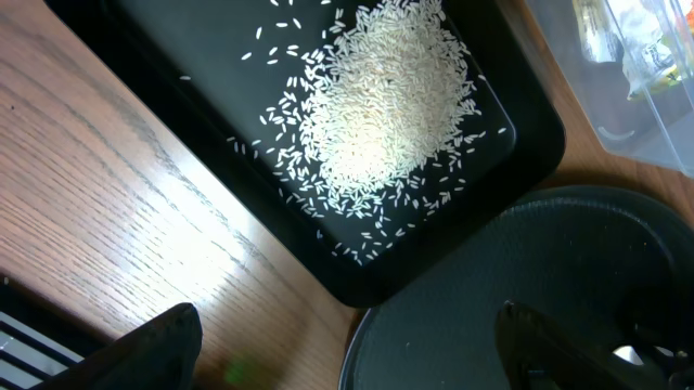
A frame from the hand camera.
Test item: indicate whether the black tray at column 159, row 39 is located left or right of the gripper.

Left.

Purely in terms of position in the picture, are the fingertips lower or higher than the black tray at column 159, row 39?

Lower.

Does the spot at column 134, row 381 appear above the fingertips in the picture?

No.

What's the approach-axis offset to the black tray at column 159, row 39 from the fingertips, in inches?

6.4 inches.

